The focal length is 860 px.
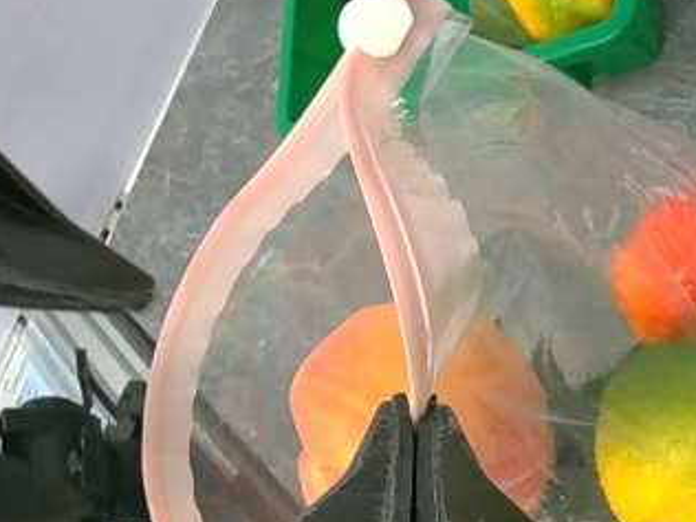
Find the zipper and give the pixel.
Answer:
[384,192]

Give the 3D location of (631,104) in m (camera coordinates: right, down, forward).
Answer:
(0.153, -0.085, 0.458)

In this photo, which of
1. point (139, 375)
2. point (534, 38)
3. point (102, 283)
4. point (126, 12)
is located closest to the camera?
point (102, 283)

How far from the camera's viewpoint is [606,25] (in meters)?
0.405

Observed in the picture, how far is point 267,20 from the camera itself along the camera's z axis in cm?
69.9

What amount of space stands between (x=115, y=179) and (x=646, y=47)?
0.576 metres

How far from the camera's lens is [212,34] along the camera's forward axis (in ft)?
2.458

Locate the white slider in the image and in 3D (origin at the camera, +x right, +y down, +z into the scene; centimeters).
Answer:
[375,20], at (0.7, -5.6, 20.4)

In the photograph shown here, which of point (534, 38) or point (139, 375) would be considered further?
point (139, 375)

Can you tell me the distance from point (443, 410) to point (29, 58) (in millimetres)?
724

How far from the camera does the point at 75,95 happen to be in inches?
31.88

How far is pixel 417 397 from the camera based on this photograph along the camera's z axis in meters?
0.134

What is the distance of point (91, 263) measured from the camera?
215 mm

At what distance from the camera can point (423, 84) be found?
0.206 meters

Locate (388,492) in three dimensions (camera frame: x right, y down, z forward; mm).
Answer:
(5, 27, 101)

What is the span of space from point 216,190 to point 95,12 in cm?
21.9

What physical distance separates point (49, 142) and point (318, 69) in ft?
1.131

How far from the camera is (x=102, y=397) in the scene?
0.744 m

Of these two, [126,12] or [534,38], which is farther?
[126,12]
